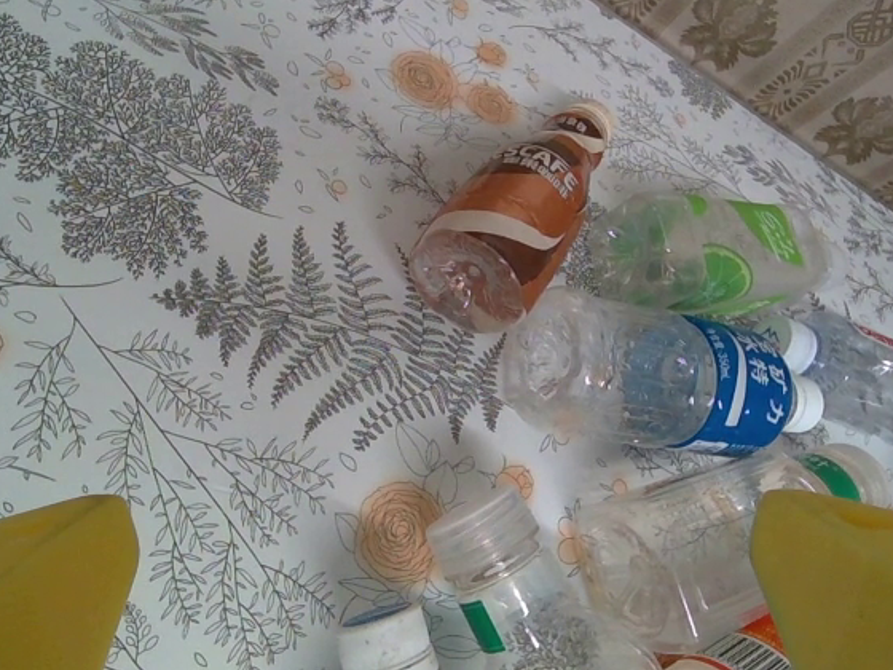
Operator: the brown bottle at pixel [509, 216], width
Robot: 5.3 cm.
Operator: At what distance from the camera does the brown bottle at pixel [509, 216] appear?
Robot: 25.2 cm.
